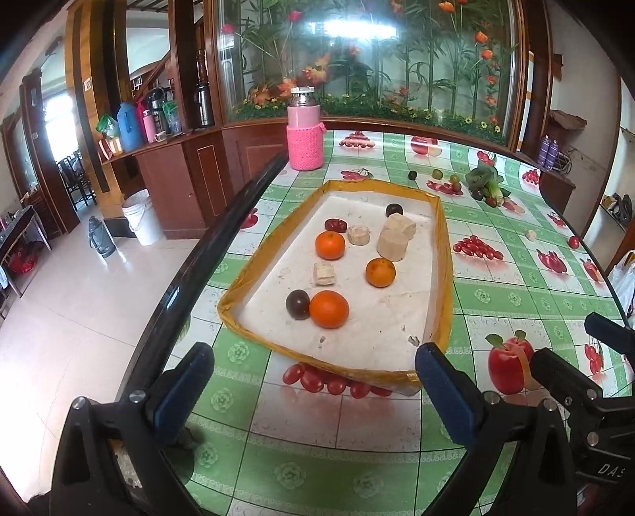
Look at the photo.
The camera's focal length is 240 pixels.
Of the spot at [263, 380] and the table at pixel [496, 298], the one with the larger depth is the table at pixel [496, 298].
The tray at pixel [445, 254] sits 23 centimetres from the camera.
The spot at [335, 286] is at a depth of 26 centimetres.
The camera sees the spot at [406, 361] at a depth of 19 centimetres.
